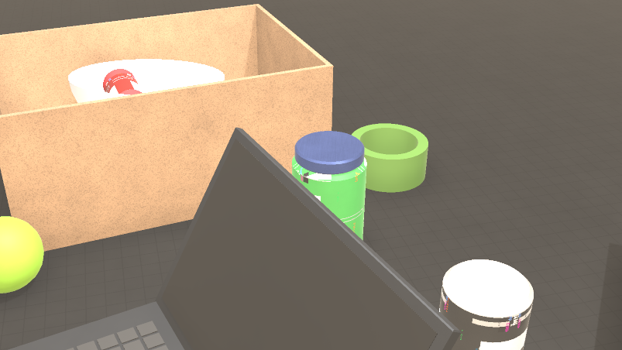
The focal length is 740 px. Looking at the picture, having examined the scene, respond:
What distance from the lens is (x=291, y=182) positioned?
614 millimetres

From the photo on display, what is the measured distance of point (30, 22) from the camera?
151.4 cm

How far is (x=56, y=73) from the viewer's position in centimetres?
99.9

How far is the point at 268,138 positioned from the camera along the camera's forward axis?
0.881m

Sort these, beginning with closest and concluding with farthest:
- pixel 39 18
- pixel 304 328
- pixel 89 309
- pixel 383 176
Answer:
pixel 304 328 < pixel 89 309 < pixel 383 176 < pixel 39 18

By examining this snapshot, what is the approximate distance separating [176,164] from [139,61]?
24.0 cm

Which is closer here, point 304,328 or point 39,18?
point 304,328

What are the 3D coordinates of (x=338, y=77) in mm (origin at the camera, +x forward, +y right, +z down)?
(1278, 47, -169)

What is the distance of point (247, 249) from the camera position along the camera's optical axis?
0.640 m

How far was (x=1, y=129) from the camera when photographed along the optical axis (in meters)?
0.748

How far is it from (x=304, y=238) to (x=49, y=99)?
1.887ft

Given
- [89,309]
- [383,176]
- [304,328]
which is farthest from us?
[383,176]

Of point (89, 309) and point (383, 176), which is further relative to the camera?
point (383, 176)

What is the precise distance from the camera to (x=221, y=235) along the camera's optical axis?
675 mm

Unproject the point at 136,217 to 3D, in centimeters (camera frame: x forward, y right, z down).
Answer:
(85.9, -20.3, 4.9)

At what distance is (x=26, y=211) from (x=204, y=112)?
0.221 meters

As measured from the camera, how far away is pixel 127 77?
0.958 meters

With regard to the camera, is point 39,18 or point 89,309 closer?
point 89,309

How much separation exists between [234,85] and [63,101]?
32.1 centimetres

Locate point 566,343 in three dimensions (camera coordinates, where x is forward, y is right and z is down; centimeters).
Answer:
(71.3, 24.5, 16.1)

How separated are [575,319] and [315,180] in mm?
294

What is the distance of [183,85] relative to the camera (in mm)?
1021

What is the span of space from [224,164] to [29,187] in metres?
0.238
